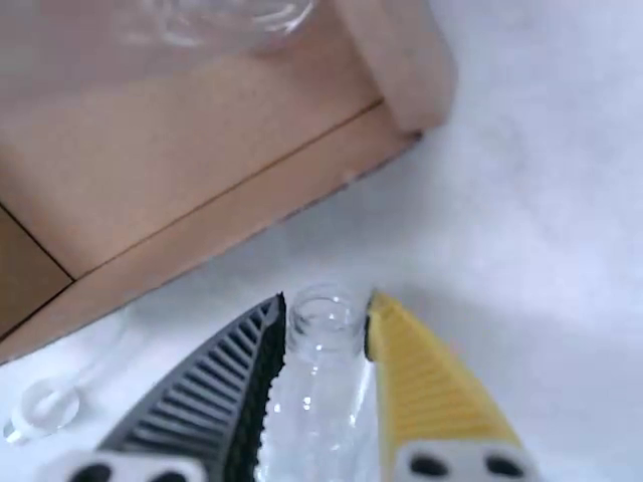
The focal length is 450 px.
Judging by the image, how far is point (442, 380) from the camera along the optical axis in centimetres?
9.7

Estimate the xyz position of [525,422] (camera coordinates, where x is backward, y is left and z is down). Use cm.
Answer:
(-14.8, -6.6, 5.9)

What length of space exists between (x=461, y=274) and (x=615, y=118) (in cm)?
5.3

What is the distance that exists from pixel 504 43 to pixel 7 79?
0.478 ft

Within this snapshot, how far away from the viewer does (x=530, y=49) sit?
102 mm

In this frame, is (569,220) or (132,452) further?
(569,220)

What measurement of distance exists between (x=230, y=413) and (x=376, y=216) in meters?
0.067

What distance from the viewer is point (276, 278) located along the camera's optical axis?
0.149 metres

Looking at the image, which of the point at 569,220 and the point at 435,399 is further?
the point at 569,220

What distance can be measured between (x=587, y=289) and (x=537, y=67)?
0.060 m

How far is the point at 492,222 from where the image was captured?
0.122 metres

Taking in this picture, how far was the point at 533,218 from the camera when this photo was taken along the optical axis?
119mm

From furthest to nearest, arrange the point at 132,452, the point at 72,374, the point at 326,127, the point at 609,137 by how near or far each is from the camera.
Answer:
the point at 72,374
the point at 326,127
the point at 609,137
the point at 132,452

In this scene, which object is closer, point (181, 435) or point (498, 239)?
point (181, 435)

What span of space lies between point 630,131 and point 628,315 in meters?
0.051

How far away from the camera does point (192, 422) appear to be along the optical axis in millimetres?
85

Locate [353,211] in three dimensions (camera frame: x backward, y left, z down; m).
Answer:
(-0.132, -0.009, -0.009)

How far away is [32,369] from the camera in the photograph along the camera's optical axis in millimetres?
201

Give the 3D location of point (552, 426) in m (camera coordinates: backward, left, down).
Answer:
(-0.146, -0.074, 0.059)

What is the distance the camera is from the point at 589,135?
0.107 m

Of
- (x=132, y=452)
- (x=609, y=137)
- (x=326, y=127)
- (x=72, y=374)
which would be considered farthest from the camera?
(x=72, y=374)

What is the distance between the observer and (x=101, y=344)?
18.1 centimetres

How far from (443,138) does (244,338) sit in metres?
0.070
